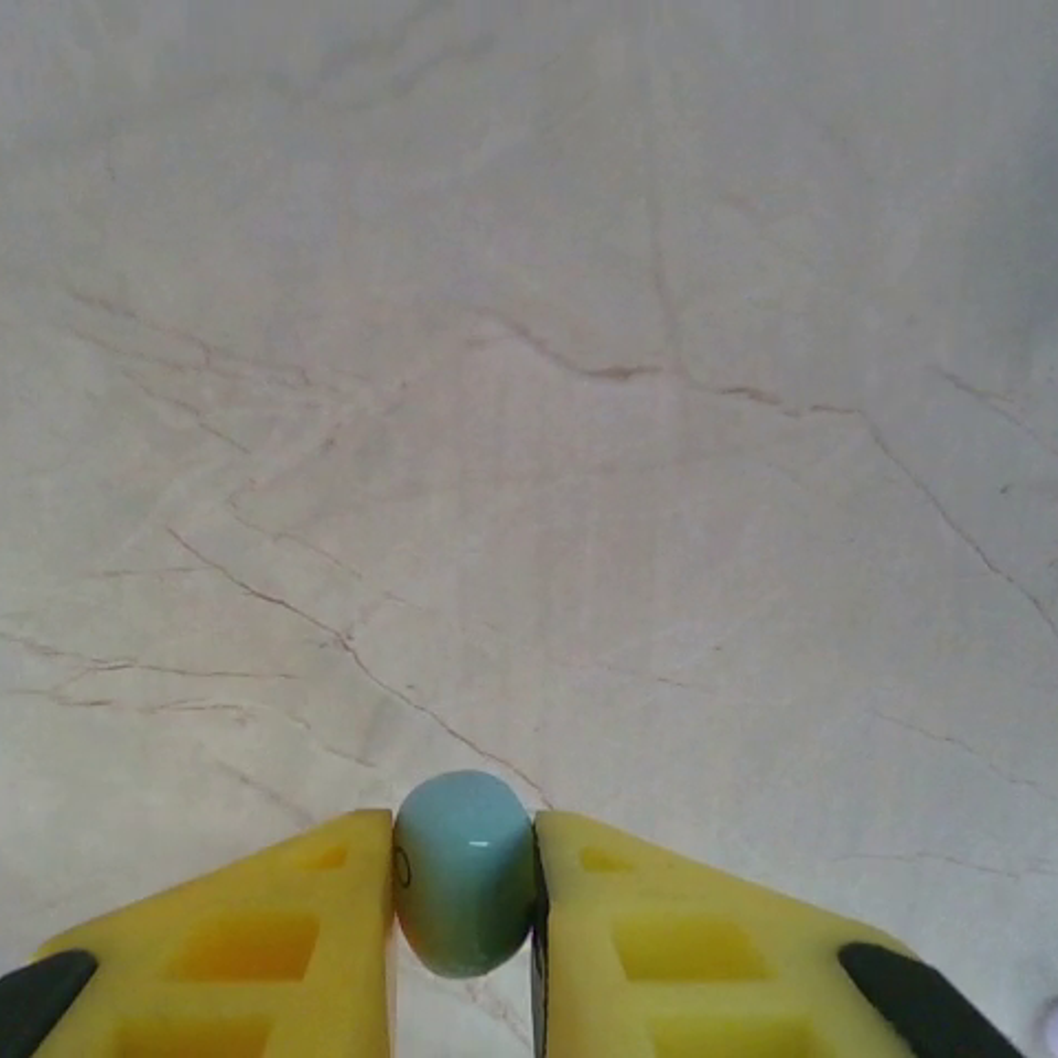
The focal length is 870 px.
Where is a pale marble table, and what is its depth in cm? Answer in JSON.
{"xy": [461, 331], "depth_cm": 12.1}
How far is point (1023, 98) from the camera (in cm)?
14.3
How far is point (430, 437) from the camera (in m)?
0.122
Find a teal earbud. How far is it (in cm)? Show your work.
Position in the image: (461, 856)
Edge pixels: (460, 770), (471, 975)
Span in pixels = sqrt((471 - 460)^2 + (975 - 770)^2) = 205 px
Physical span: about 1.9 cm
Depth = focal length * physical span / span in pixels = 870 * 1.9 / 205 = 8.1 cm
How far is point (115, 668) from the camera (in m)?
0.115
